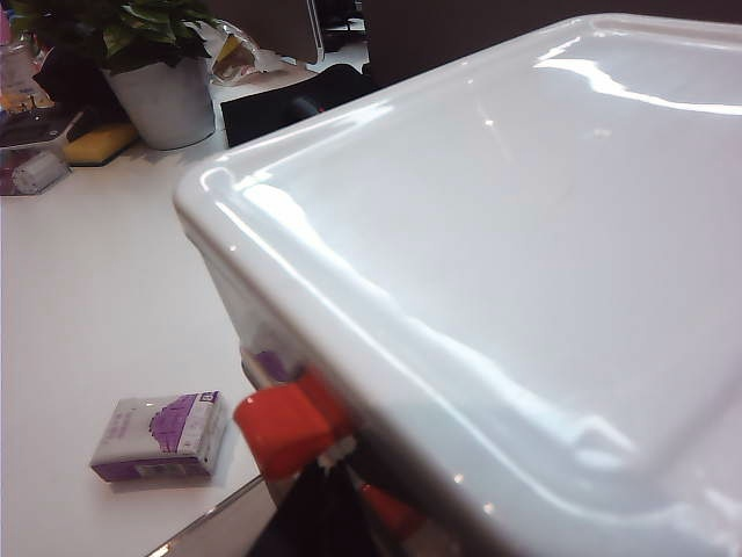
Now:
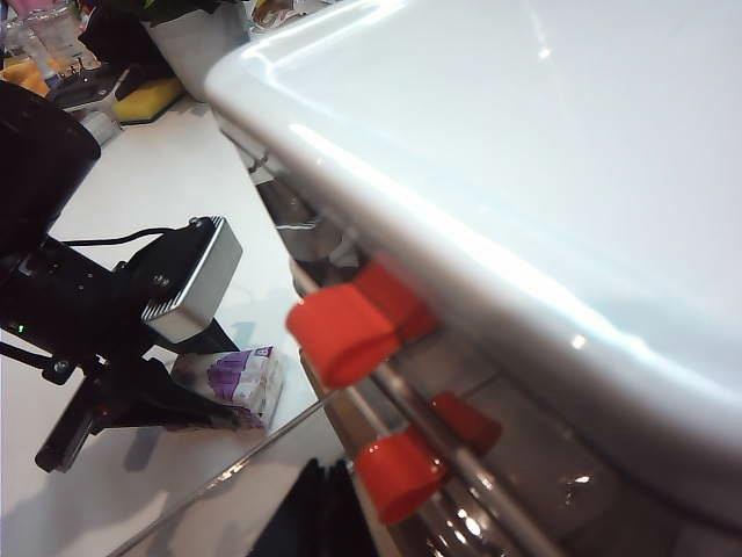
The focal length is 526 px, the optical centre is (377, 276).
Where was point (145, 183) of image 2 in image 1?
[90, 228]
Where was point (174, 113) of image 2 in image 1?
[127, 158]
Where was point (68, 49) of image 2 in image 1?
[21, 85]
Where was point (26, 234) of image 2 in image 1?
moved
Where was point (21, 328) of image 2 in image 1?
moved
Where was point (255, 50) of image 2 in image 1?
[223, 162]
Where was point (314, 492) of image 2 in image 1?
on the gripper
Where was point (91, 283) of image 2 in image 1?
moved
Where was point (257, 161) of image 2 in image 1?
[218, 269]
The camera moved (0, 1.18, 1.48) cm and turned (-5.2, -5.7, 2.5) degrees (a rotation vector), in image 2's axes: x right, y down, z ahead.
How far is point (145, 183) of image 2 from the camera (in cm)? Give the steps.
Match in image 1: (90, 228)
Lens distortion: small
With the camera's turn undone = (90, 228) rotated by (5.2, 5.7, -2.5) degrees = (149, 194)
Parallax in y = 194 - 183 = 11 px
Pixels from centre = 194 - 276 = -82 px
Depth = (focal length · move down - pixels from centre · move ahead) / parallax = (526 · 1.18 - (-82) · 1.48) / 11 = (620.68 - (-121.36)) / 11 = 742.04 / 11 = 67.5 cm
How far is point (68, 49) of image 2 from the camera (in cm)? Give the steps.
Match in image 1: (21, 85)
Lens distortion: small
With the camera's turn undone = (21, 85) rotated by (5.2, 5.7, -2.5) degrees = (73, 57)
Parallax in y = 57 - 49 = 8 px, too small to triangulate
Estimated depth ≈ 111.7 cm
